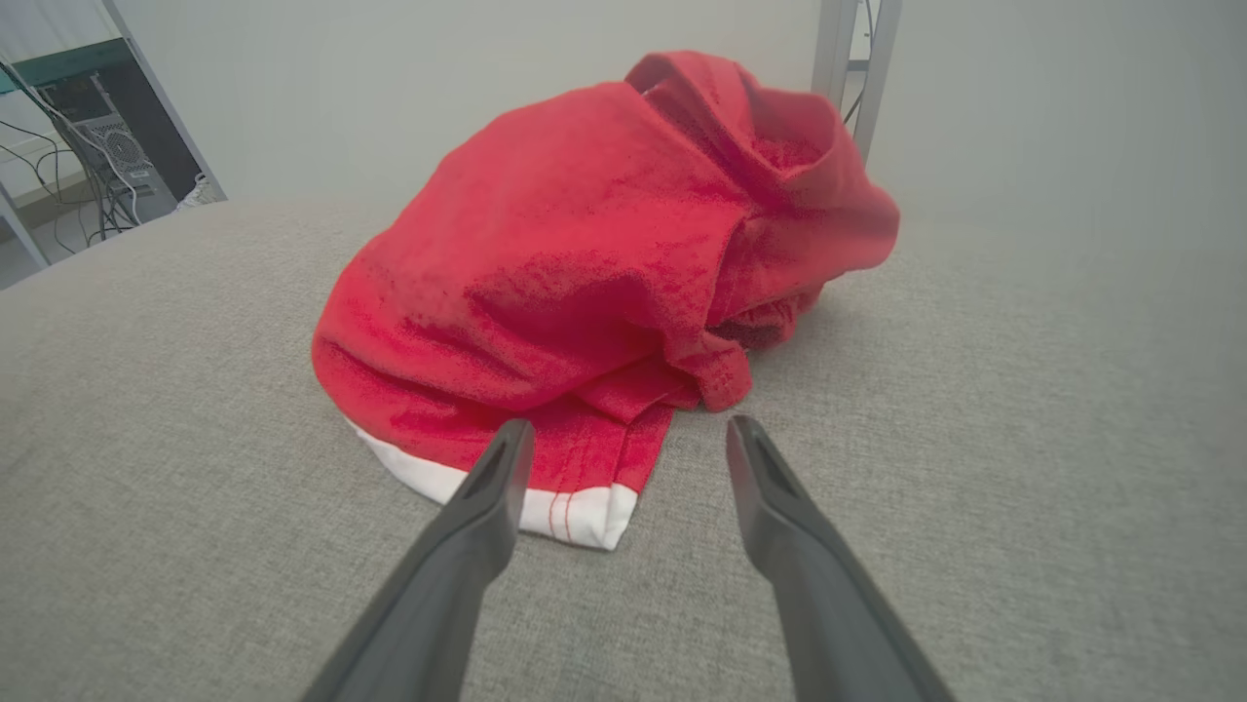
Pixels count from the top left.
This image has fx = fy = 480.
### Checking: how far is the garment at column 584, row 254 from my camera right now in inches?
About 4.6 inches from the camera.

### How broad is the garment at column 584, row 254 in inches?
Close to 6.2 inches.

